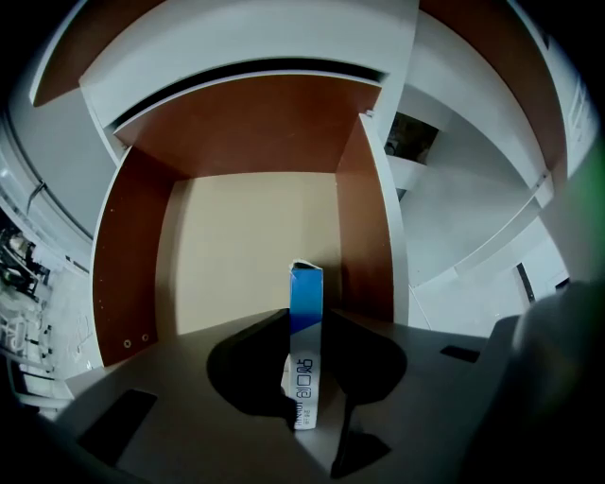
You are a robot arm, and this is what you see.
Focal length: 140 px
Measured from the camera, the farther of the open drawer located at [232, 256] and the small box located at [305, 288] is the open drawer.
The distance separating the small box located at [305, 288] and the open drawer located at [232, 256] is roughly 5 inches.
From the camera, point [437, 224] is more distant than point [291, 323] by 14 inches.
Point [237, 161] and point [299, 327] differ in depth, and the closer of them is point [299, 327].
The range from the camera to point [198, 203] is 7 inches.
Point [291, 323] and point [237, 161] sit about 8 inches from each other.
